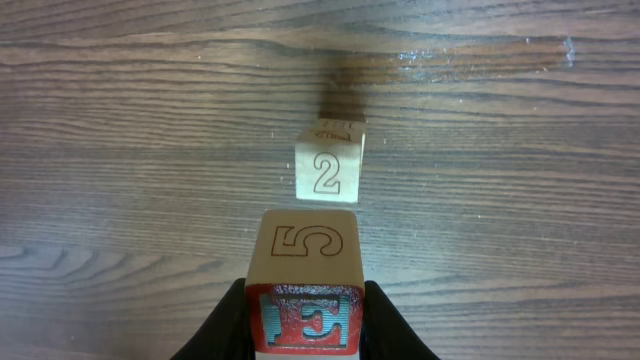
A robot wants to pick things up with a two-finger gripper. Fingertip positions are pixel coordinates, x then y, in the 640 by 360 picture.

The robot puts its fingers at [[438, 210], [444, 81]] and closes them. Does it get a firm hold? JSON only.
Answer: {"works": false, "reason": "misses"}

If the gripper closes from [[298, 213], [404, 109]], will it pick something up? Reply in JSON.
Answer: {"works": true}

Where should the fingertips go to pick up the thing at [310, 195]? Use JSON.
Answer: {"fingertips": [[286, 149], [382, 156]]}

